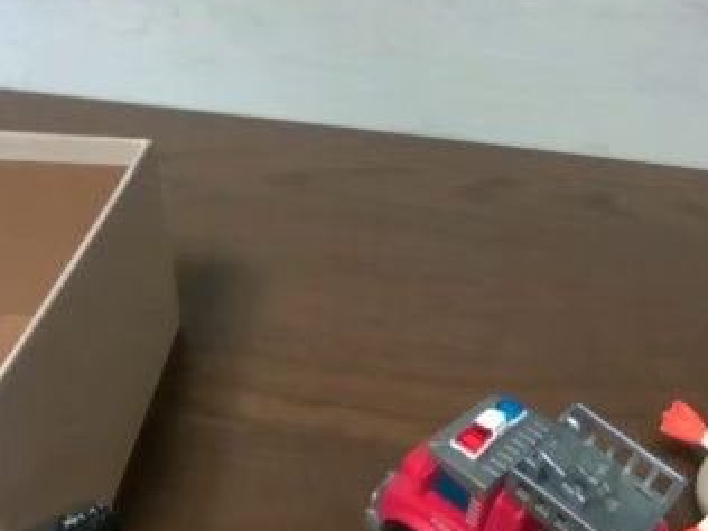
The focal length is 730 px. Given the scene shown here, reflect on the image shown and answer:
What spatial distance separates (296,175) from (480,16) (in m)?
0.179

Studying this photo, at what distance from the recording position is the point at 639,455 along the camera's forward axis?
0.706ft

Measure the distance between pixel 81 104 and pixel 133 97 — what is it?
0.040 meters

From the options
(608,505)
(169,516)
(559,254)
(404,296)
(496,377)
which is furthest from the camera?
(559,254)

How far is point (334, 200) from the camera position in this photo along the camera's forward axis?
19.97 inches

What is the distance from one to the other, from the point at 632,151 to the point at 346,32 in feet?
0.806

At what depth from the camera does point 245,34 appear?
58.7 cm

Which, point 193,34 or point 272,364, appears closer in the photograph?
point 272,364

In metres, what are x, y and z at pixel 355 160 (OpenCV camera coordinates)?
(0.003, -0.079, 0.562)

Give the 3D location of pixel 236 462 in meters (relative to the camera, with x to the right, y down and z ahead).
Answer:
(-0.049, 0.084, 0.315)

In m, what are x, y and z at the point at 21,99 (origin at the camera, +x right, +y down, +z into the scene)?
(-0.263, -0.133, 0.634)

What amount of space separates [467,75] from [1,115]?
1.181 feet

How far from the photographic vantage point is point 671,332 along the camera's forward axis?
39.2 centimetres

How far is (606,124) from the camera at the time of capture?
0.563 meters

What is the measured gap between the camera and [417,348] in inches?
14.94

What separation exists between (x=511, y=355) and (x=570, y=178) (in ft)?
0.741

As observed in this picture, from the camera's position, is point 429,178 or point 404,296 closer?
point 404,296

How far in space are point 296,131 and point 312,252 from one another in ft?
0.587

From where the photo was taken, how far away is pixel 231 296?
41.4 centimetres

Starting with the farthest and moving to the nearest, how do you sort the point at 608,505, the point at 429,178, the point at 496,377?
1. the point at 429,178
2. the point at 496,377
3. the point at 608,505

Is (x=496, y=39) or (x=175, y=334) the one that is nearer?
(x=175, y=334)

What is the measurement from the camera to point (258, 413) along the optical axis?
0.340 m

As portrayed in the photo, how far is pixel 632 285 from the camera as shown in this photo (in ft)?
1.411
